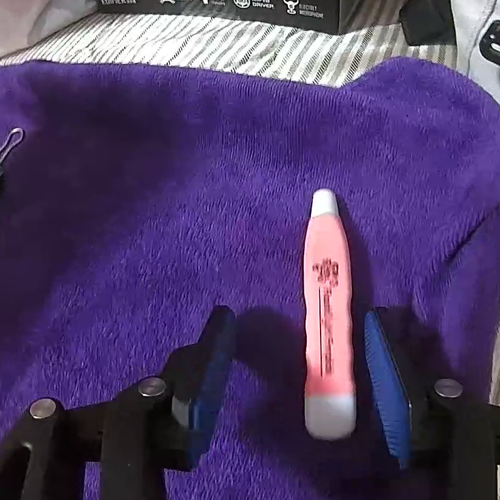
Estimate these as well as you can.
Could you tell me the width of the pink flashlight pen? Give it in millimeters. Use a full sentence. The width of the pink flashlight pen is 14 millimetres.
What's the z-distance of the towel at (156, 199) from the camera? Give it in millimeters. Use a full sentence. The towel at (156, 199) lies at roughly 154 millimetres from the camera.
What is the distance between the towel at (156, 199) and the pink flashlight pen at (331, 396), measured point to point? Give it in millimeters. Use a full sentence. The straight-line distance between the towel at (156, 199) and the pink flashlight pen at (331, 396) is 108 millimetres.
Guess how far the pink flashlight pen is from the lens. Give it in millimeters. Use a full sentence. The distance from the camera to the pink flashlight pen comes out to 105 millimetres.
